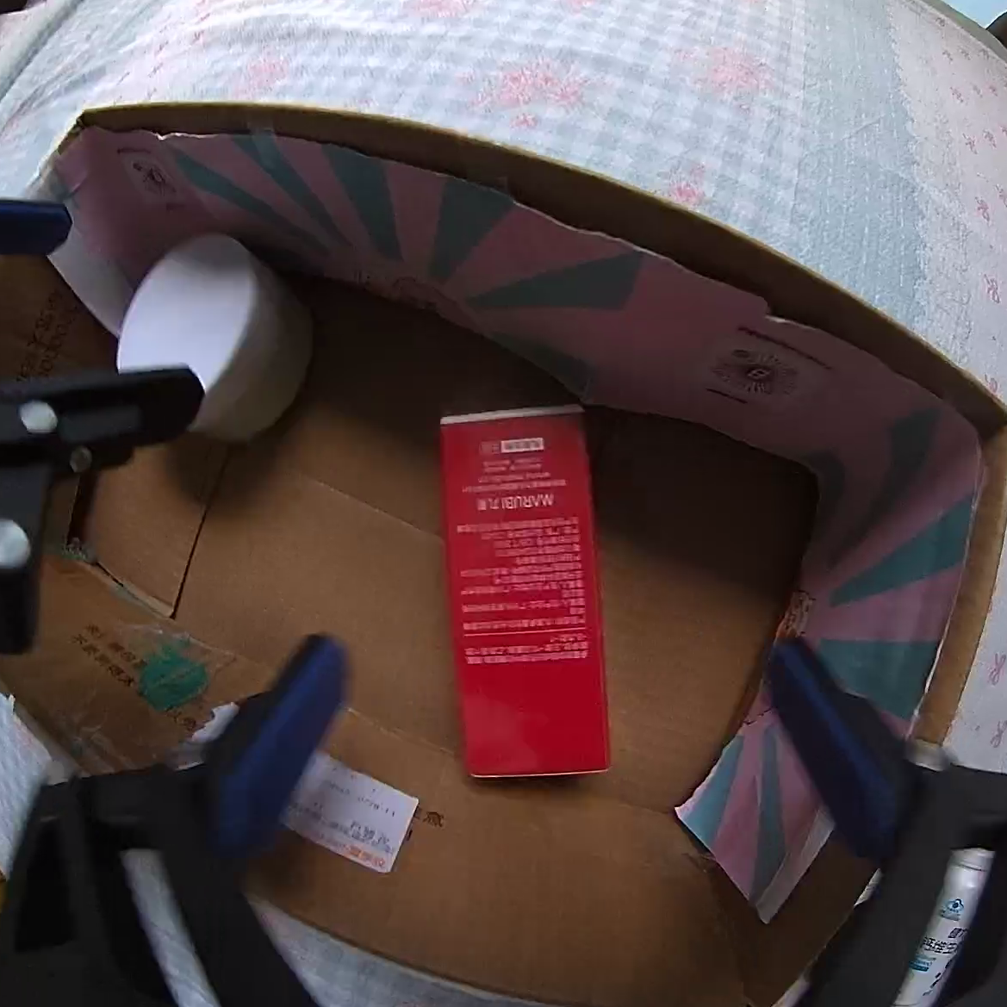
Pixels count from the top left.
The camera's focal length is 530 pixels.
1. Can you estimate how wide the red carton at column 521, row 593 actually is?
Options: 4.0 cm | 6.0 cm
4.0 cm
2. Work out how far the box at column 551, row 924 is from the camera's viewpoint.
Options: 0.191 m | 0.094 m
0.094 m
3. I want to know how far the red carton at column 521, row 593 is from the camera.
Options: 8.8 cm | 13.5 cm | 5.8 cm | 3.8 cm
13.5 cm
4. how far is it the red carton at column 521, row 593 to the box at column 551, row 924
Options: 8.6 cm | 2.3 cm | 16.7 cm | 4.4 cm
8.6 cm
